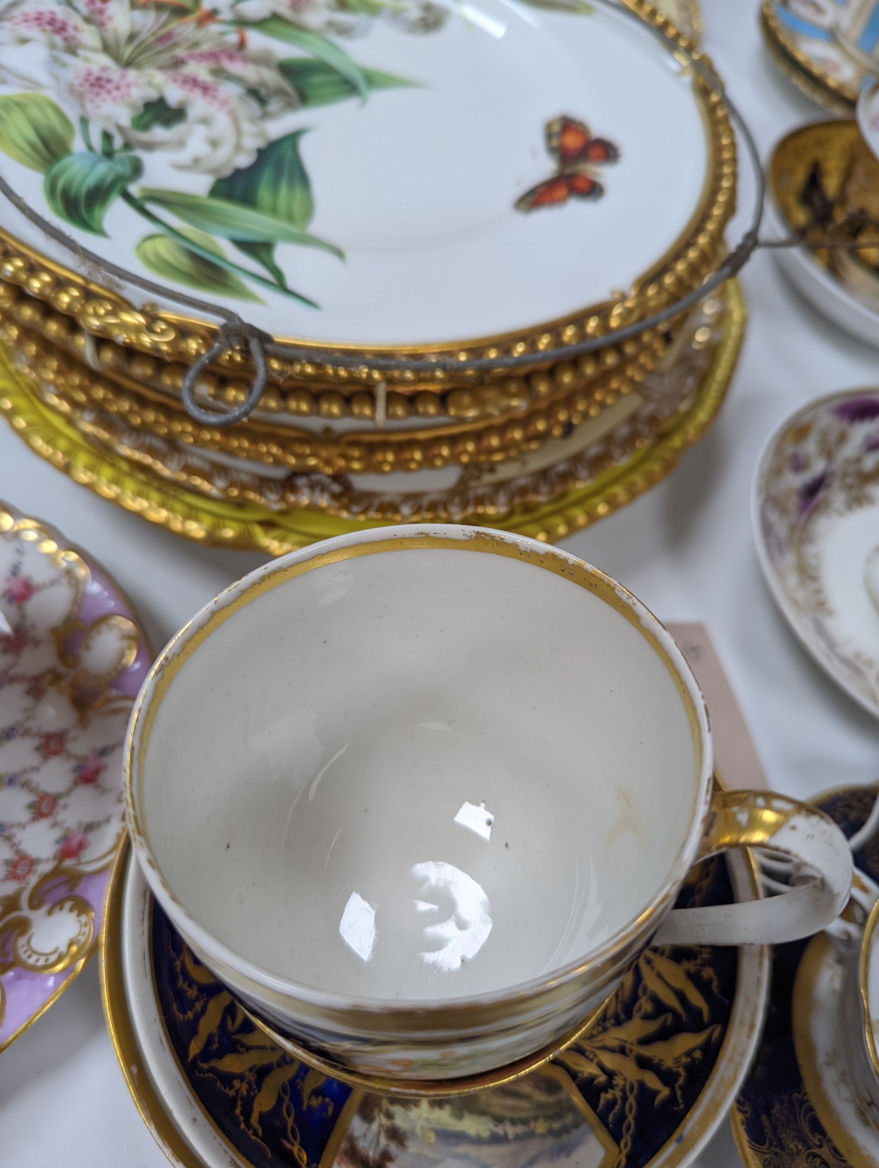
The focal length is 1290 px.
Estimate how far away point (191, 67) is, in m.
0.264
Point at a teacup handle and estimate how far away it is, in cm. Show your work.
Position in the image: (775, 910)
Endpoints: (652, 943), (829, 816)
Apparent size = √((829 − 652)² + (943 − 816)²) = 218 px
Actual size ≈ 3.0 cm
Distance from the camera = focal length × actual size ÷ apparent size = 1290 × 3.0 ÷ 218 = 17.8 cm
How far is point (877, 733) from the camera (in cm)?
25.1
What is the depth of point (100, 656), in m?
0.231
